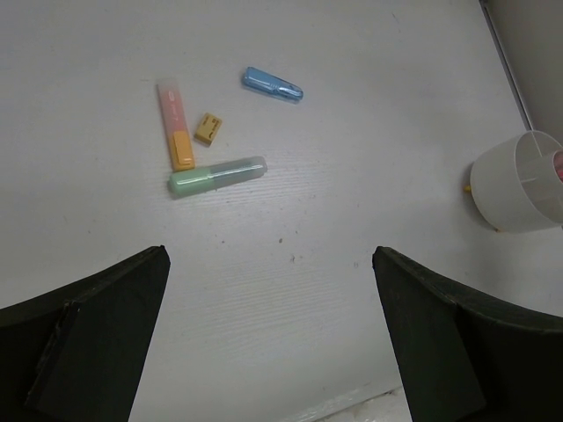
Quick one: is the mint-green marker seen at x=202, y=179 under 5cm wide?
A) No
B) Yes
B
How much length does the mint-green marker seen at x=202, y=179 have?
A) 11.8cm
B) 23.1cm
A
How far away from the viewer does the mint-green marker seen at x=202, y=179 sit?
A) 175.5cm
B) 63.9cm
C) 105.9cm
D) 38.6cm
D
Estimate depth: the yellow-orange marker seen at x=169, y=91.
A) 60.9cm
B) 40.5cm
B
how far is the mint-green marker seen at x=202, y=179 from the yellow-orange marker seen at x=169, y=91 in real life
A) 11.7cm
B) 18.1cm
A
